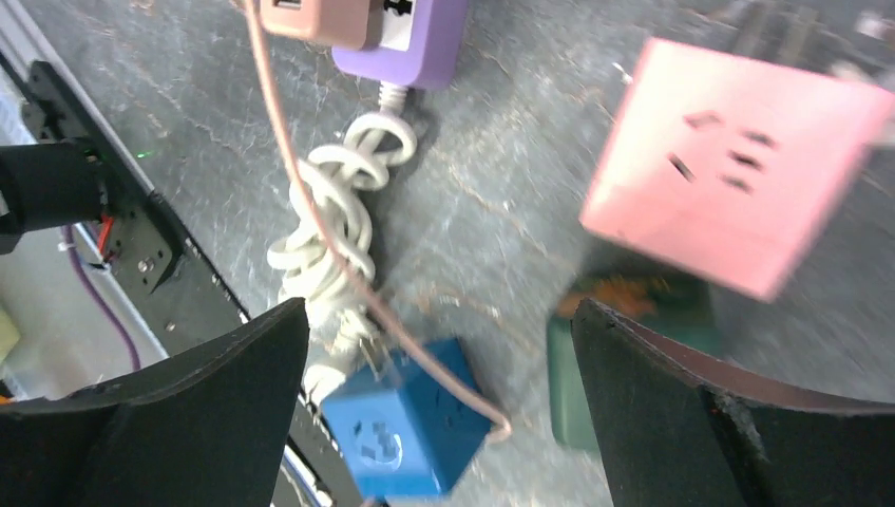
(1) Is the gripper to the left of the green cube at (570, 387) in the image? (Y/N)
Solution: Y
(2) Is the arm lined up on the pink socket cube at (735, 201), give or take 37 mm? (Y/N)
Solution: N
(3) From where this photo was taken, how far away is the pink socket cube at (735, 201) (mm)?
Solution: Close to 127 mm.
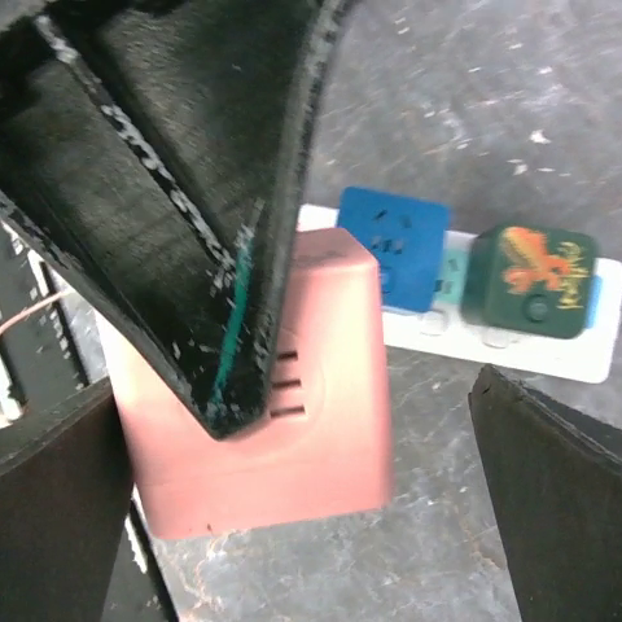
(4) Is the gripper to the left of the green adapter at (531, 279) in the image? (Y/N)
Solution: Y
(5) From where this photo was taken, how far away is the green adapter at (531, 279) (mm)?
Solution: Close to 293 mm.
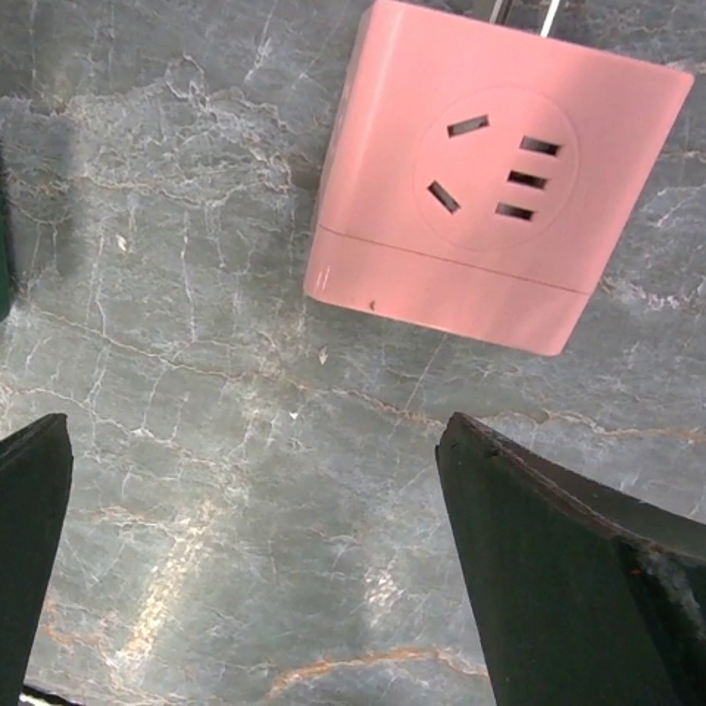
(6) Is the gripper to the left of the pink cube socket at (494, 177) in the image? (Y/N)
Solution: Y
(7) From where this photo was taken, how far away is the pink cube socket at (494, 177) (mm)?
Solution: Close to 122 mm.
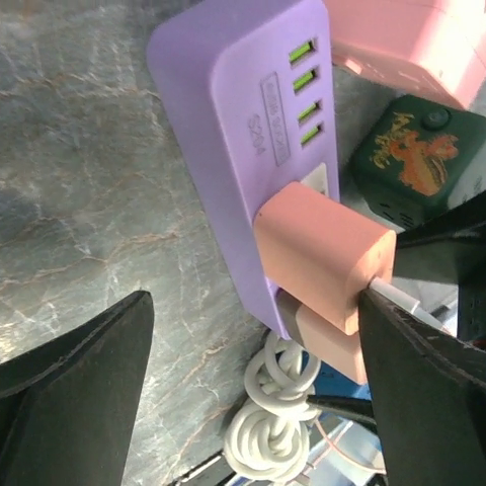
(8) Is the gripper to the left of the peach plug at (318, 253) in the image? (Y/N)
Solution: Y
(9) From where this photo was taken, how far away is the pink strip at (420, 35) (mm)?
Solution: Close to 130 mm.
